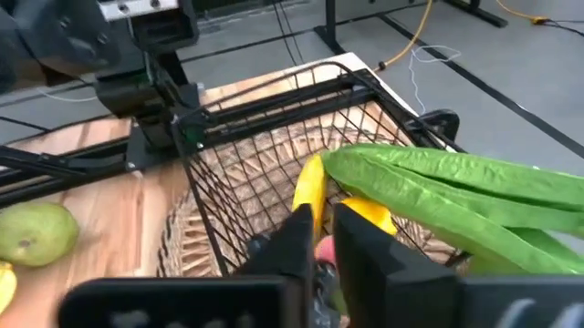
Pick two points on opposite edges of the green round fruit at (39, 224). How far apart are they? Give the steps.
Actual span ~ 7.4 cm
Endpoints: (39, 202), (39, 265)
Span in pixels = 265 - 202 = 63 px
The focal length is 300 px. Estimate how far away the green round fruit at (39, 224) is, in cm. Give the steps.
Depth = focal length * actual span / span in pixels = 300 * 7.4 / 63 = 35.2 cm
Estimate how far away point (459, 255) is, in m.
0.195
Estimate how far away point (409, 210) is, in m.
0.226
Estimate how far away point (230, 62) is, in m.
2.359
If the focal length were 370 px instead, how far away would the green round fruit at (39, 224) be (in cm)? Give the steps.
Depth = focal length * actual span / span in pixels = 370 * 7.4 / 63 = 43.5 cm
